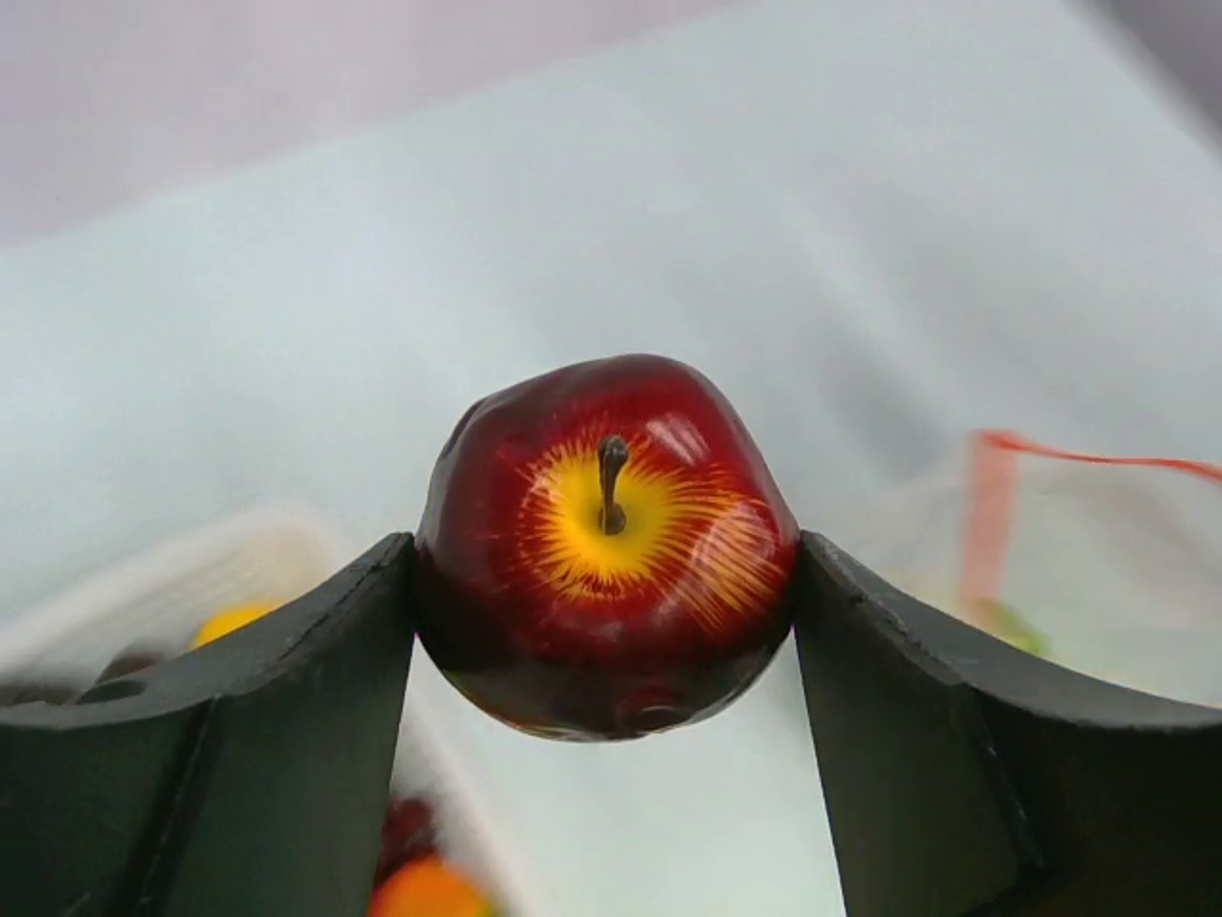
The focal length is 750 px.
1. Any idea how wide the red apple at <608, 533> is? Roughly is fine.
7 centimeters
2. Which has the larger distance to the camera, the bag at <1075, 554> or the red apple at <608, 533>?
the bag
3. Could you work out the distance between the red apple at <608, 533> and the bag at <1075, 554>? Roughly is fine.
53 centimeters
